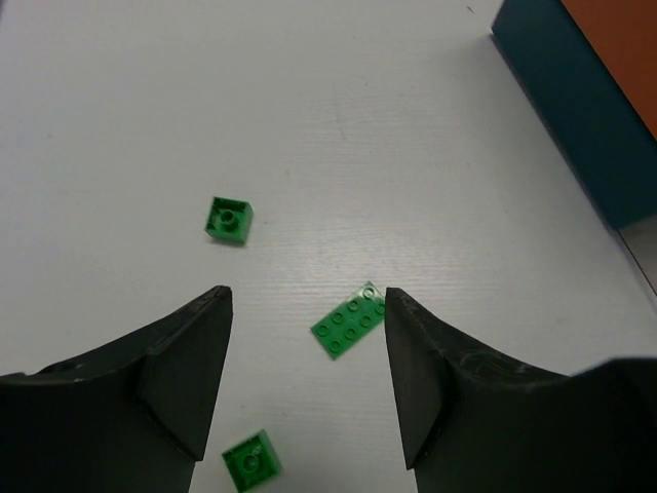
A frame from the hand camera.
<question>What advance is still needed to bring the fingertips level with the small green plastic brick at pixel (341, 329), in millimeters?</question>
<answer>77</answer>
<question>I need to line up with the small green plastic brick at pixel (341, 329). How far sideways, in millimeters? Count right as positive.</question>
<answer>21</answer>
